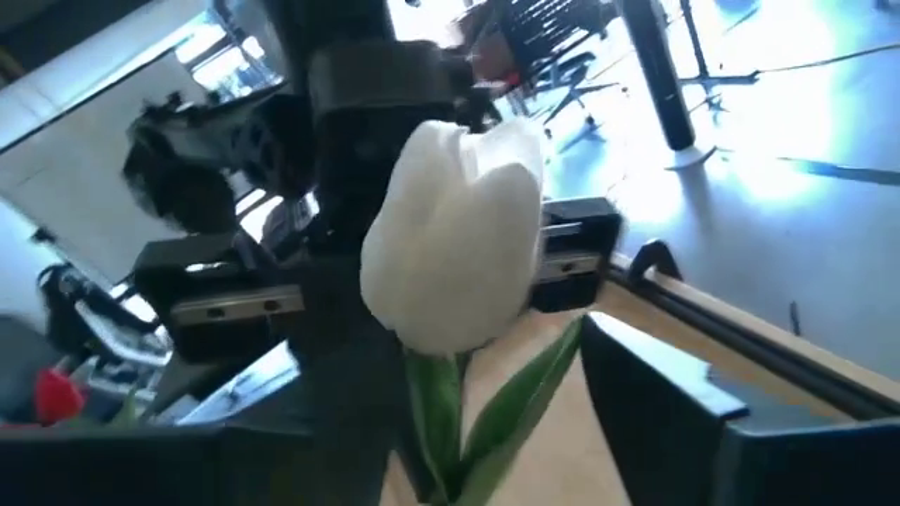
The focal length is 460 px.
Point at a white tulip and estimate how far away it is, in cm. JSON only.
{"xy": [452, 248], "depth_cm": 9.8}
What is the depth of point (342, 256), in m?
0.162
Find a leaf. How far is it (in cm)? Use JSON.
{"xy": [432, 374], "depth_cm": 11.8}
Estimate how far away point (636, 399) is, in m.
0.080
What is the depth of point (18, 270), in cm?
268.8
